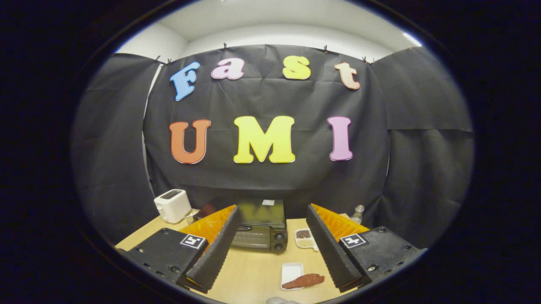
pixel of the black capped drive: no black capped drive visible
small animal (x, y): can't see any small animal
point <203, 73> depth estimate: 71.1 centimeters
toaster position in the image: <172, 205>
the oven depth estimate: 37.0 centimeters
direct distance point <277, 177>–point <214, 112>: 59.4 centimeters
